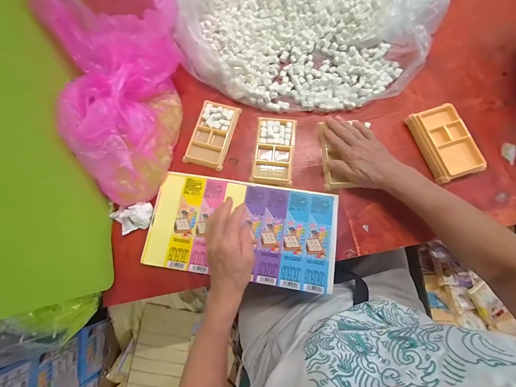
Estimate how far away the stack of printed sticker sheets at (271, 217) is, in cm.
41.5
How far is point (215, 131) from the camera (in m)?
0.454
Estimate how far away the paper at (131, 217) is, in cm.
41.6
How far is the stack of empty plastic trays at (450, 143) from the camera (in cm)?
42.2
